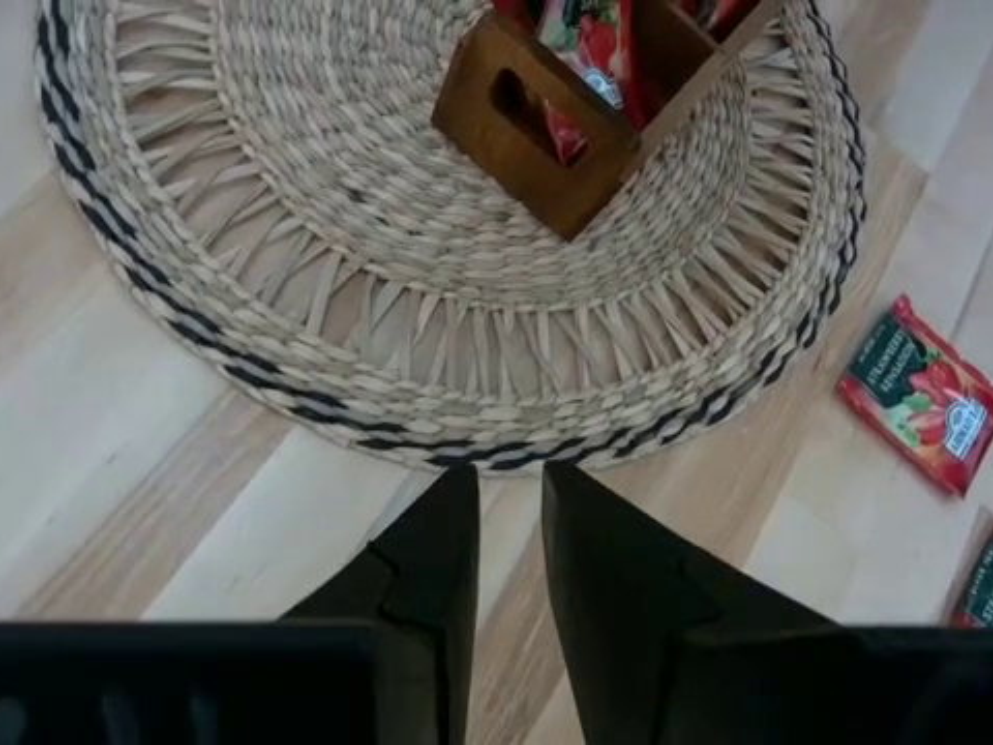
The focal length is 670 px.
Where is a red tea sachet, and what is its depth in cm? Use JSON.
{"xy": [919, 394], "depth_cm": 30.3}
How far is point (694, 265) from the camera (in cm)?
29.6
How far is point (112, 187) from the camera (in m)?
0.24
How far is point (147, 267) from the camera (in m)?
0.24
